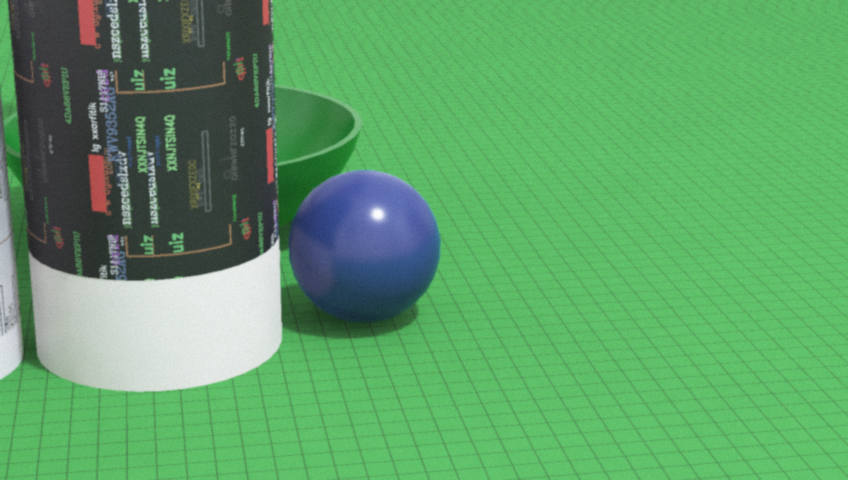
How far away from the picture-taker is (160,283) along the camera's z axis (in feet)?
1.725

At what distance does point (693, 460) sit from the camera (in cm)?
49.2

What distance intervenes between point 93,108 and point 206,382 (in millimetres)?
103

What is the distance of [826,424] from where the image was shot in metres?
0.516

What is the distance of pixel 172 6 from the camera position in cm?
49.7

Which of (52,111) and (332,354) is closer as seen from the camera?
(52,111)

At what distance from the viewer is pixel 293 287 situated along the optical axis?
0.630 metres

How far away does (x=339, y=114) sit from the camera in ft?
2.350

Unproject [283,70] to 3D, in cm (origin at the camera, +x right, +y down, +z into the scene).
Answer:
(-8.6, -10.4, 97.8)

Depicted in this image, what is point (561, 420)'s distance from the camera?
51.8 centimetres

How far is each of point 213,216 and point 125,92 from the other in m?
0.051

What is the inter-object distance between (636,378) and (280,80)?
0.458 m

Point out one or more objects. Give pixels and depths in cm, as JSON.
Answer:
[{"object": "ball", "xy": [364, 246], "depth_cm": 56.3}]

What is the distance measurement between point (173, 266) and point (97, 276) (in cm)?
2.6

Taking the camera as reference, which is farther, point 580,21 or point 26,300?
point 580,21

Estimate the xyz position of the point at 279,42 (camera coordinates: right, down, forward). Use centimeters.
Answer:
(-9.6, -13.1, 105.3)

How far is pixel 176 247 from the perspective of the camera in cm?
52.3

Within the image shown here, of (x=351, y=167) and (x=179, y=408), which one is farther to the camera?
(x=351, y=167)
